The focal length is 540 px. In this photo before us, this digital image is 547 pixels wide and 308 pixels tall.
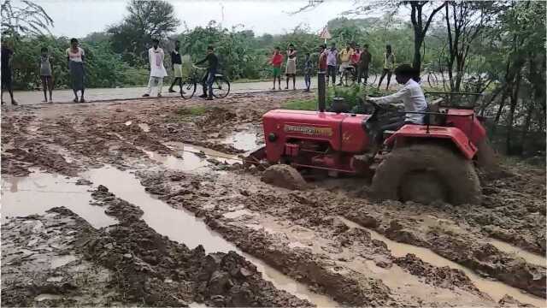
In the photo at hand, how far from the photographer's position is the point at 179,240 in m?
5.02

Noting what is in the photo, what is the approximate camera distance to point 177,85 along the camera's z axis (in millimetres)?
18203

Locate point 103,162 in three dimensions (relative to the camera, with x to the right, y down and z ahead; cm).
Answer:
(-248, 13, 793)

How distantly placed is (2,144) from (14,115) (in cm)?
277

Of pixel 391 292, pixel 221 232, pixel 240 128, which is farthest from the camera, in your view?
pixel 240 128

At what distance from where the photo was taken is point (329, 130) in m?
6.36

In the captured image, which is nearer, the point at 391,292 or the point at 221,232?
the point at 391,292

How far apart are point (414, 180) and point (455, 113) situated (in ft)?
3.34

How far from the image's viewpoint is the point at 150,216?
566cm

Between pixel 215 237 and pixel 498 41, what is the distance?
5.67m

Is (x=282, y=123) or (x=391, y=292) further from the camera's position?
(x=282, y=123)

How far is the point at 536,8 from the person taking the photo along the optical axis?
7.35 meters

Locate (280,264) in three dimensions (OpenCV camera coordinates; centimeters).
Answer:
(6, 89, 436)

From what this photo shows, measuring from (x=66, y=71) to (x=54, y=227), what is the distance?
14415 millimetres

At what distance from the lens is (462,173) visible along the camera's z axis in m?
5.35

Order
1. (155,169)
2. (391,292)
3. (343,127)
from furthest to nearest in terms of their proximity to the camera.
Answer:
(155,169)
(343,127)
(391,292)

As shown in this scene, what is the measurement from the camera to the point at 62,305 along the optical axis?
3.60 metres

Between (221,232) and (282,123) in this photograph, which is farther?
(282,123)

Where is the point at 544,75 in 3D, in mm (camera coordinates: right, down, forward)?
(3713, -1070, 7434)

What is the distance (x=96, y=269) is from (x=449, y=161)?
342 centimetres

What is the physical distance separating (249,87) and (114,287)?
15.6 meters

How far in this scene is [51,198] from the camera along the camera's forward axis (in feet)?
20.6

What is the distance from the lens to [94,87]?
1973cm
